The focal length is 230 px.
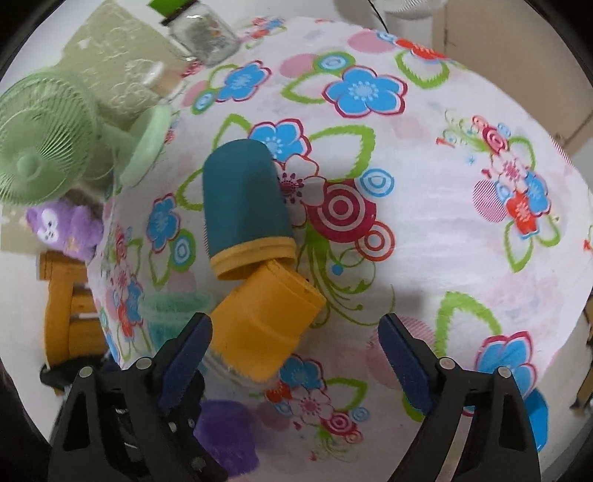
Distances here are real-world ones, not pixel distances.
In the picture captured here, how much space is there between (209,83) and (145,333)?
15.76 inches

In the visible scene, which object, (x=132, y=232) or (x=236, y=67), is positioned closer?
(x=236, y=67)

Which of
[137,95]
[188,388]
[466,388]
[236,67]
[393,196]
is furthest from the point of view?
[137,95]

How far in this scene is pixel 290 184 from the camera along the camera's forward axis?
19.9cm

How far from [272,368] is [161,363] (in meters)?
0.088

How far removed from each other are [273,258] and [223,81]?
11.89 inches

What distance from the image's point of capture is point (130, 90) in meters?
0.280

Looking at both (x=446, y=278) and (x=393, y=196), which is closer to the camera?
(x=446, y=278)

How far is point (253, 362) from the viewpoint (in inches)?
5.25

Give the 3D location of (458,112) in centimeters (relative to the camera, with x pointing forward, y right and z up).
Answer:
(14.1, 15.3, 13.1)

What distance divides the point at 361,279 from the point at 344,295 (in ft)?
0.059

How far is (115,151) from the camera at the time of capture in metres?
0.283

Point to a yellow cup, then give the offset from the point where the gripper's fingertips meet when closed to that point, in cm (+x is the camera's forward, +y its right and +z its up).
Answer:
(267, 326), offset (0.5, -1.8, -0.8)

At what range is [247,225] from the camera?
14.8 cm

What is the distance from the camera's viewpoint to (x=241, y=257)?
0.471 feet

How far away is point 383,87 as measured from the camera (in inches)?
6.71

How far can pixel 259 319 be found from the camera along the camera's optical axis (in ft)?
0.439

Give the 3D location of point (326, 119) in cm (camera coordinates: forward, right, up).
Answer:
(19.1, 3.0, 12.9)
